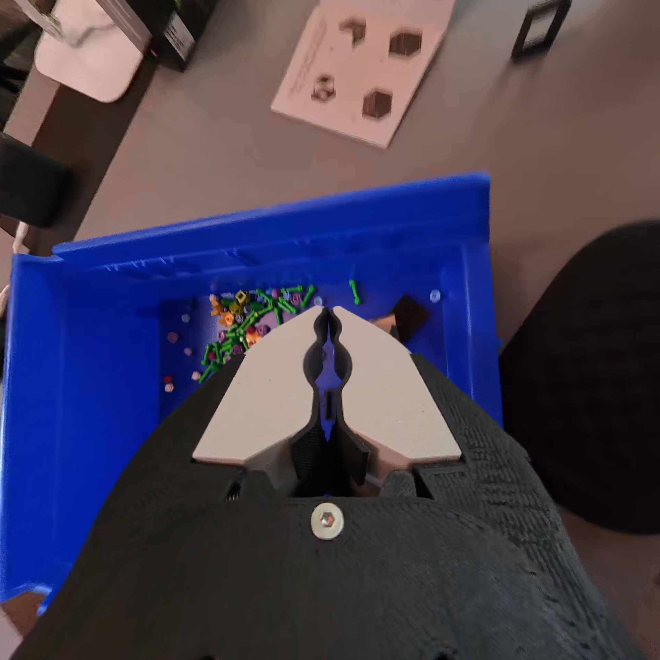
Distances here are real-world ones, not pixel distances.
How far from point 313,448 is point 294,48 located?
13.57 inches

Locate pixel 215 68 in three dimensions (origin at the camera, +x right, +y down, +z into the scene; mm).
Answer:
(-114, -261, 278)

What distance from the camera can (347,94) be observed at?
0.238m

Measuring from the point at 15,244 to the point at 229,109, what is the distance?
0.285m

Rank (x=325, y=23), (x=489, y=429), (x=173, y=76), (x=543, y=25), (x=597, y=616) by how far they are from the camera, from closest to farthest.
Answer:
(x=597, y=616)
(x=489, y=429)
(x=543, y=25)
(x=325, y=23)
(x=173, y=76)

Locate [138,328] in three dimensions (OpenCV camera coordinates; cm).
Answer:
(-17.4, -0.1, 25.2)

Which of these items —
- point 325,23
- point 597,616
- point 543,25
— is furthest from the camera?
point 325,23

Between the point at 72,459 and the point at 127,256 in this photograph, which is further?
the point at 72,459

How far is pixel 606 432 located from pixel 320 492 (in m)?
0.193

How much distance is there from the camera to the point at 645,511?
6.18 inches

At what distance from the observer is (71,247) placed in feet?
0.549

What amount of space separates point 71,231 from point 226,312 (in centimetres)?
22.7

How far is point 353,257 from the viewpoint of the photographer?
0.181m

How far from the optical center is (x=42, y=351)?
0.623 ft

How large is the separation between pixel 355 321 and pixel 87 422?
23.0cm

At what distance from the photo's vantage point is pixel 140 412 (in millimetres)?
248

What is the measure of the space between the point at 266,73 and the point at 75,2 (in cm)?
28.4

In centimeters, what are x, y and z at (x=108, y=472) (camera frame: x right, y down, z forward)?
(-17.6, 11.4, 22.1)

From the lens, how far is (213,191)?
26.8cm

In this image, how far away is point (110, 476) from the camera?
0.728 feet

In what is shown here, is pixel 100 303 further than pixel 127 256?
Yes

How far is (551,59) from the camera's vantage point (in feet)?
0.664

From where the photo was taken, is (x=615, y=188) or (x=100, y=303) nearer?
(x=615, y=188)
